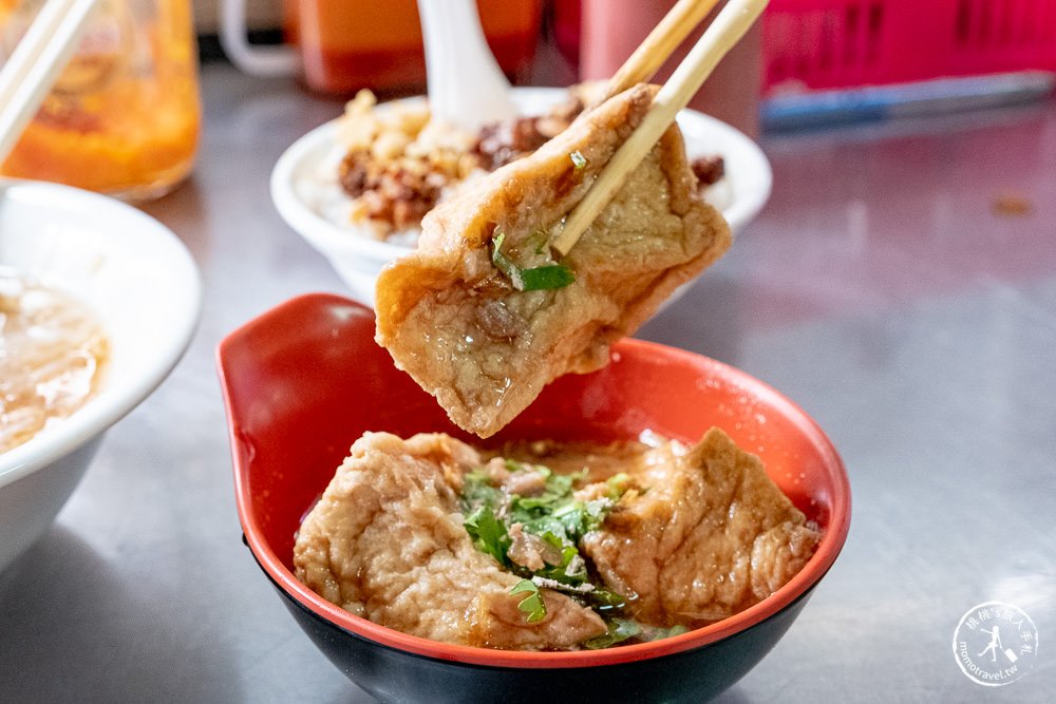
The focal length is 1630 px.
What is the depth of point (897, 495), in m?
0.352
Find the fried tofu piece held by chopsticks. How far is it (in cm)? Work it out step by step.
Pixel: (522, 287)
Edges: (404, 369), (686, 160)
Apparent size = √((686 - 404)² + (369 - 160)²) = 351 px
True size ≈ 5.6 cm
Depth = focal length × true size / apparent size = 1630 × 5.6 / 351 = 26.0 cm
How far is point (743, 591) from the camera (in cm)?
26.7
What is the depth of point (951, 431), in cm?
37.7
